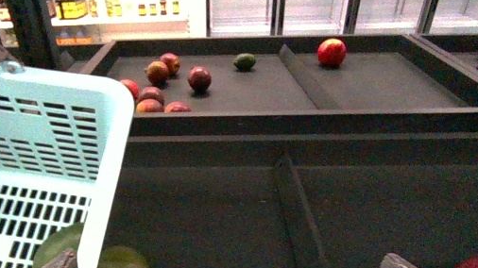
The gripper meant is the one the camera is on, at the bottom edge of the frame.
- How far apart sideways are the gripper tips and the basket seen at 8,139, and in what direction? (Unit: millimetres)
- left by 240 mm
- how much further forward from the jaw tips to the basket seen at 8,139
(Unit: millimetres)
- 346 mm
